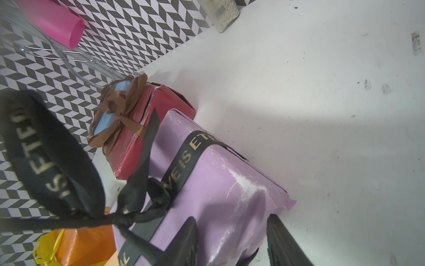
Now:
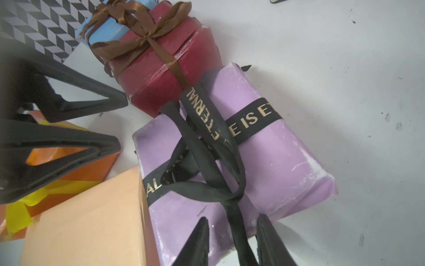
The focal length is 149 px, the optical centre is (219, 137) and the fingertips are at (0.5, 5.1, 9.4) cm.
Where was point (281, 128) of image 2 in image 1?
[210, 156]
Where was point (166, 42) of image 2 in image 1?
[135, 113]
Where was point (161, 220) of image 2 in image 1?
out of view
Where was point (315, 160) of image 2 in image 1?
[247, 175]
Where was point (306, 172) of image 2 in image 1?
[238, 195]
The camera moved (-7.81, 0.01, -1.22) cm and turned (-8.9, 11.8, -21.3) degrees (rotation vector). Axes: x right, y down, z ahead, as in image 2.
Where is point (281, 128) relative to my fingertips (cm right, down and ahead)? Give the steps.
In image 1: (210, 156)
Lens distortion: small
Without the rotation = (210, 156) rotated by (8.9, -11.8, 21.3) degrees = (177, 123)
Parallax in x = 177 - 281 = -104 px
Pixels from centre = 177 - 219 = -42 px
Depth = (focal length · move right - pixels from centre · move ahead) / parallax = (149 · (-7.81) - (-42) · (-1.22)) / (-104) = (-1163.69 - 51.24) / (-104) = -1214.93 / (-104) = 11.7 cm
Right of the camera = (x - centre x) · depth / focal length = (281 - 219) · 11.7 / 149 = 4.9 cm
Down from the camera = (y - centre y) · depth / focal length = (128 - 137) · 11.7 / 149 = -0.7 cm
Offset = (right, down, depth) - fingertips = (4.9, -0.7, 11.7) - (0.5, 5.1, 9.4) = (4.4, -5.8, 2.3) cm
Would the fingertips close on that exact spot? no
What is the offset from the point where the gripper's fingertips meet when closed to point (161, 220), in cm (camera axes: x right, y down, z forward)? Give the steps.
In image 1: out of view, so can't triangulate
Depth by eye ≈ 12.2 cm
Right of the camera ≈ -4.8 cm
Down from the camera ≈ 6.4 cm
Offset = (right, down, depth) - fingertips = (-4.8, 6.4, 12.2) - (0.5, 5.1, 9.4) = (-5.3, 1.3, 2.8) cm
Would the fingertips close on that exact spot? no
